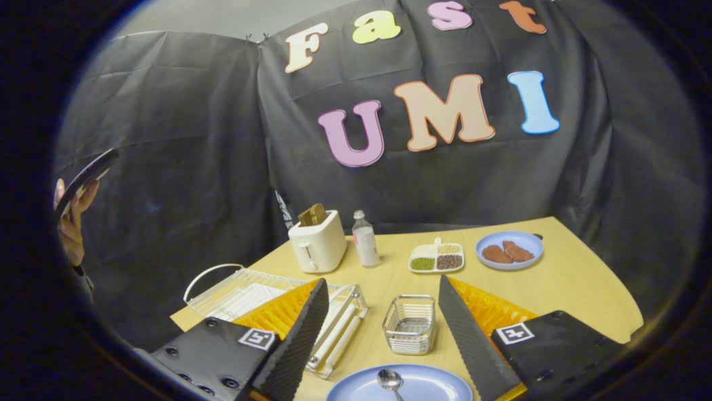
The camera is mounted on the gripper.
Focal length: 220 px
<question>Need to know if the spot at (262, 192) is further from the camera than the spot at (473, 52). Write 1 for yes and 0 for no.</question>
<answer>1</answer>
<question>Which is further off, the spot at (469, 151) or the spot at (228, 207)?</question>
<answer>the spot at (228, 207)</answer>
<question>What distance separates the spot at (478, 44) from the camera? Give it in cm.</question>
<answer>around 55.4 cm</answer>
<question>Between the spot at (469, 151) and the spot at (473, 52), how far is it? Give it in cm.</question>
<answer>around 47.1 cm</answer>
<question>distance from camera to the spot at (521, 190)? Give it in cm.</question>
<answer>around 66.2 cm</answer>
<question>What's the camera depth reading for the spot at (415, 164)? Give it in cm.</question>
<answer>around 82.5 cm</answer>
